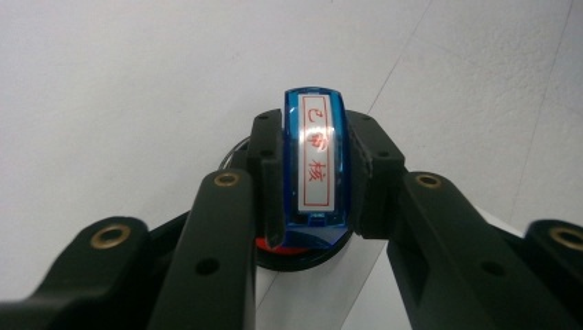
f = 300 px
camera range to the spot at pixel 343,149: 9.3 cm
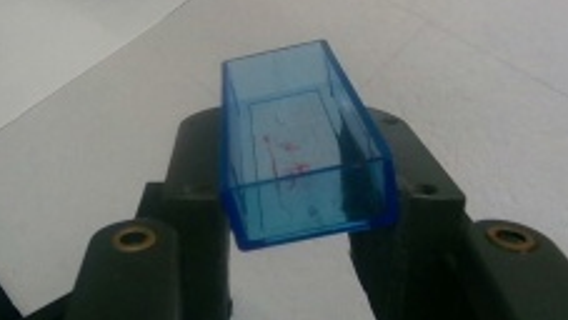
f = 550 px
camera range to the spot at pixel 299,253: 19.1 cm
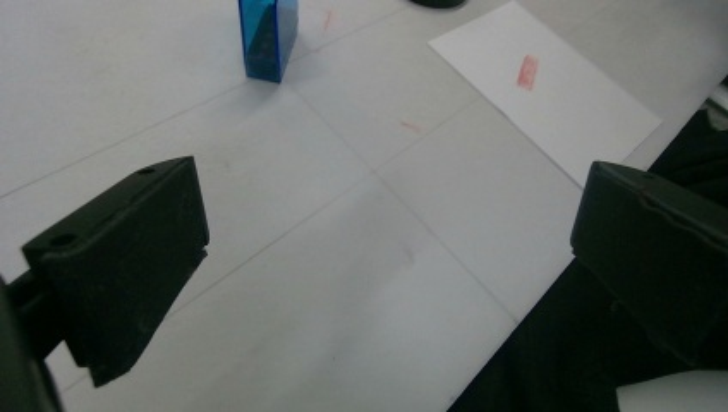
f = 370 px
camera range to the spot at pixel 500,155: 22.9 cm
